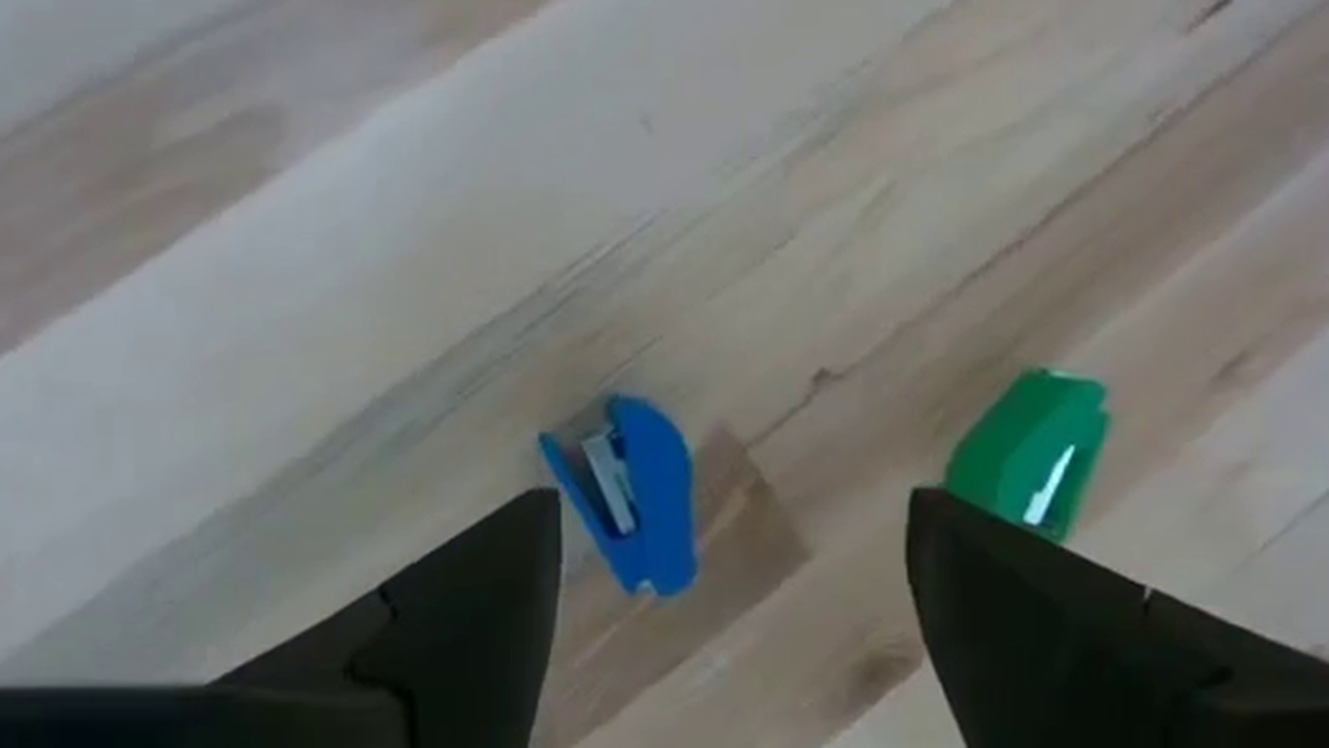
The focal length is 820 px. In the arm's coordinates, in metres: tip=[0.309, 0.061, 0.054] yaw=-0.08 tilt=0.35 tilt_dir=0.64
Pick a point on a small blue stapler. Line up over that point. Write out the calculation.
Small blue stapler: at (627, 476)
Going straight down, the gripper lands at: (650, 449)
Error right in the image: about -0.004 m
Error up in the image: about -0.005 m
Image right, in the arm's axes = (cos(yaw), sin(yaw)) = (cos(-0.08), sin(-0.08)) = (0.997, -0.080)
Image up, in the arm's axes = (-sin(yaw), cos(yaw)) = (0.080, 0.997)
Move = error right * image right + error up * image up = -0.004 * (0.997, -0.080) + (-0.005) * (0.080, 0.997) = (-0.004, -0.005) m
New position = tip + move = (0.309, 0.061) + (-0.004, -0.005) = (0.305, 0.056) m
Distance to move = sqrt((-0.004)^2 + (-0.005)^2) = 0.006 m
Already lined up (within 0.02 m)? 0.006 < 0.02, so yes
